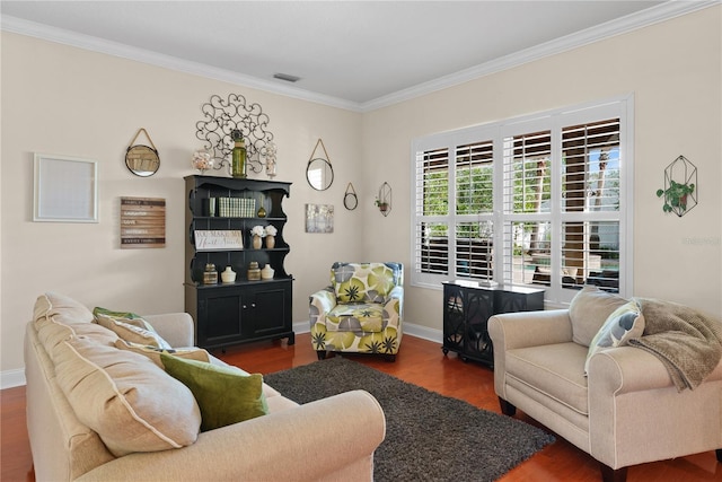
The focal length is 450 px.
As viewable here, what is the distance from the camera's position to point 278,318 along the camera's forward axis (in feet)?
15.4

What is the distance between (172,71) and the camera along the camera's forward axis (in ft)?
14.1

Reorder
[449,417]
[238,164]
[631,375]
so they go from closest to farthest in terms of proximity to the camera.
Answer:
1. [631,375]
2. [449,417]
3. [238,164]

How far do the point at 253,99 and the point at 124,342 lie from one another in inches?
146

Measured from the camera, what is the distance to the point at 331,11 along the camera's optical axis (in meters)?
3.30

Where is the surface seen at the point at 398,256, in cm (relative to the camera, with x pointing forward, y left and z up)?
(534, -45, -19)

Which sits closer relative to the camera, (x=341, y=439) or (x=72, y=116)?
(x=341, y=439)

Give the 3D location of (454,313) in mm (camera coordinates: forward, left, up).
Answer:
(4266, -887, -688)

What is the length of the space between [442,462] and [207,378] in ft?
4.87

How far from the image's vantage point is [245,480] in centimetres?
121

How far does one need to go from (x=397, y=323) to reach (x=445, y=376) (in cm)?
64

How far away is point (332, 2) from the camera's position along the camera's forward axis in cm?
318

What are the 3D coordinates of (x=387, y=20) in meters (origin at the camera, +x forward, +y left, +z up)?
(3.46, -0.20, 1.70)

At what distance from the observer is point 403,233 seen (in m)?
5.28

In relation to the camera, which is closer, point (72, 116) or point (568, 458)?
point (568, 458)

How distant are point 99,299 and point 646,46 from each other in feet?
16.1

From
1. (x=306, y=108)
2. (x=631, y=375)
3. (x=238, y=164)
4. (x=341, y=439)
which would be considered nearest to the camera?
(x=341, y=439)

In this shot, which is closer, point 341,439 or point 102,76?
point 341,439

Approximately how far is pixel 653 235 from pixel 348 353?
9.12ft

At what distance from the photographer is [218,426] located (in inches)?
56.4

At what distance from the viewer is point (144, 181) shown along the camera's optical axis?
13.7ft

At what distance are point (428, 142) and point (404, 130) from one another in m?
0.41

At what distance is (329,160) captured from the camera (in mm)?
5504
